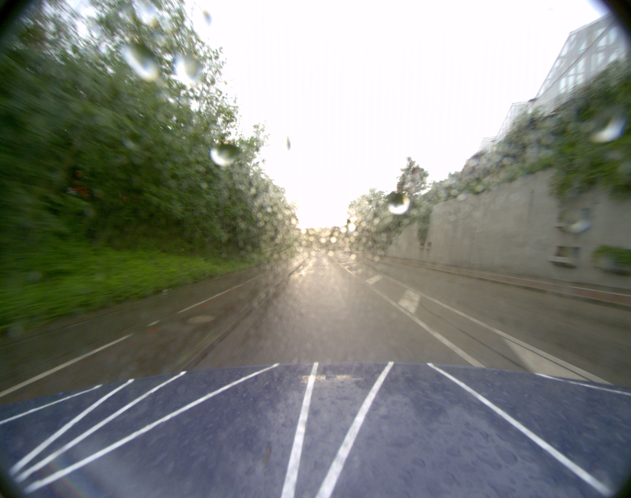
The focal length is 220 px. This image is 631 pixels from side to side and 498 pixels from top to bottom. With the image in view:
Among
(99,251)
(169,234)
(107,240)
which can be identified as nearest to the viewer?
(99,251)

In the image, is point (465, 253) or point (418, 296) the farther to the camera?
point (465, 253)

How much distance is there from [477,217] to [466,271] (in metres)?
3.58

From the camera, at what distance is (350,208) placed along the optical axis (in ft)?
171

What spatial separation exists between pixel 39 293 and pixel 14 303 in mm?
1653

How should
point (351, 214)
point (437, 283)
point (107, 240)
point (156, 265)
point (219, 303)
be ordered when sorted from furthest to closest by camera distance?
point (351, 214)
point (437, 283)
point (107, 240)
point (156, 265)
point (219, 303)

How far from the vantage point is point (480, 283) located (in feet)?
39.7

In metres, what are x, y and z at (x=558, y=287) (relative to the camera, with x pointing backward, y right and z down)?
(-8.74, 9.54, 1.42)

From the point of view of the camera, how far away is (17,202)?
3.92 m

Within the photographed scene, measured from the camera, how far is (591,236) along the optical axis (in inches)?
309

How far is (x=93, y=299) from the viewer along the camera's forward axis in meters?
4.68

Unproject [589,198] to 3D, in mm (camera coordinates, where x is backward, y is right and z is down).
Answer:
(-7857, 9692, -1893)

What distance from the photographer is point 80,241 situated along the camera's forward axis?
781cm

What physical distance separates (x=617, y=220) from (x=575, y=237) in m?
1.12

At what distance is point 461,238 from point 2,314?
1971 cm

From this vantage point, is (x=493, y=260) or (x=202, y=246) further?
(x=202, y=246)

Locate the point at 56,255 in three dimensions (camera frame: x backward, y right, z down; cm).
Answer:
(-586, -687, 11)

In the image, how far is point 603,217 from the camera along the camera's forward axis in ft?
24.8

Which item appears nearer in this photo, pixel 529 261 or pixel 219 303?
pixel 219 303

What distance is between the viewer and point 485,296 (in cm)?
905

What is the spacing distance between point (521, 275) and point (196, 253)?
17.5 metres

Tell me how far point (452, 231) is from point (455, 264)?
2.75 metres

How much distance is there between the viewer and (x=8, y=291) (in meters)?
3.82
